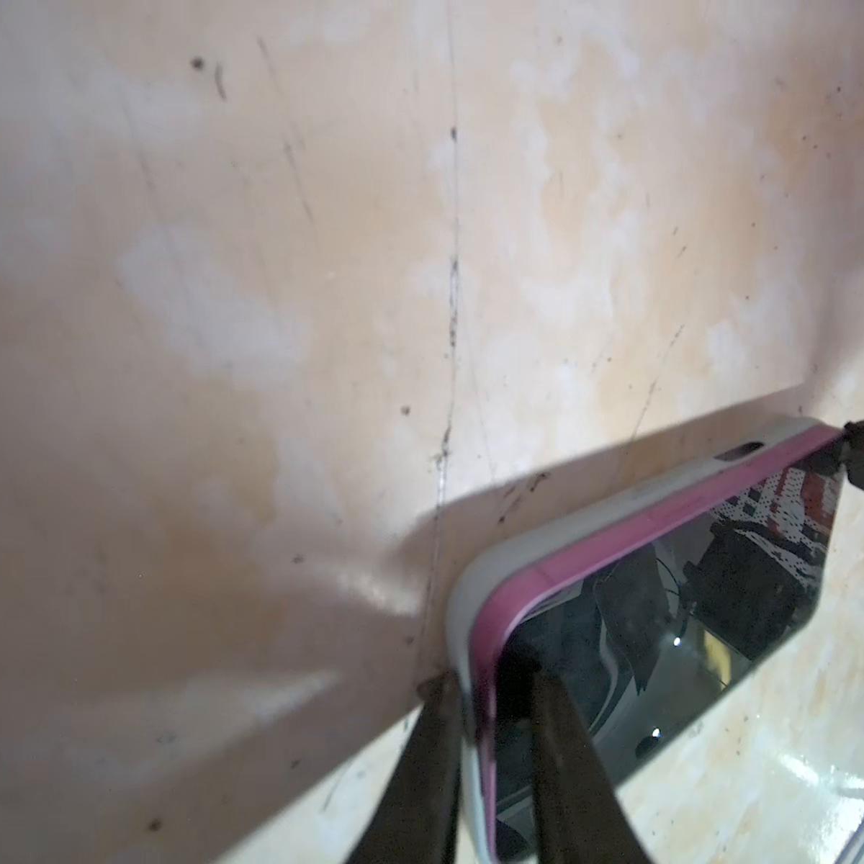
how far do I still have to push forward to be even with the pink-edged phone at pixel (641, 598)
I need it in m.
0.020m
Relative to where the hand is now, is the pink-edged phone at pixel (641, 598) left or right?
right
